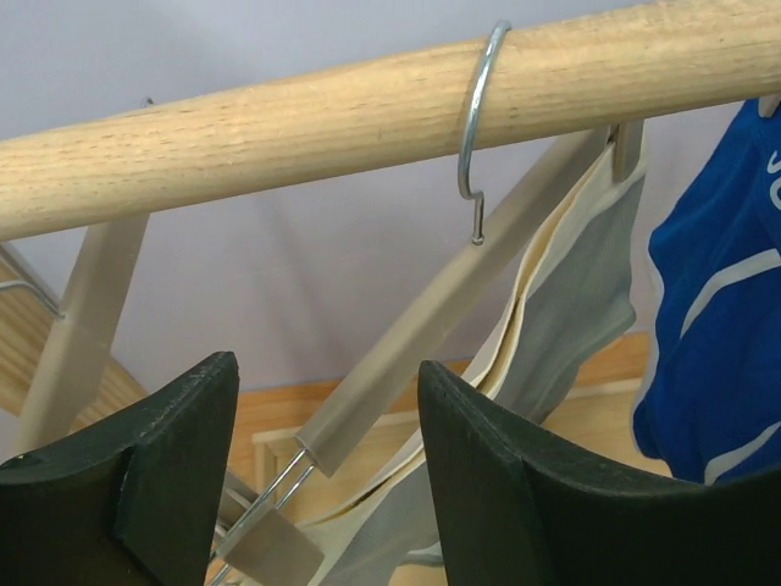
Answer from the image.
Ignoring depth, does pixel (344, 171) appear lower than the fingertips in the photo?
No

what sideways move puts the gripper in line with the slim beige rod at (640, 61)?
Right 7.6 centimetres

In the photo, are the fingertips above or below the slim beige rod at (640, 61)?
Below

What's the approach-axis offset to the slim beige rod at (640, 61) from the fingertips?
4.2 centimetres

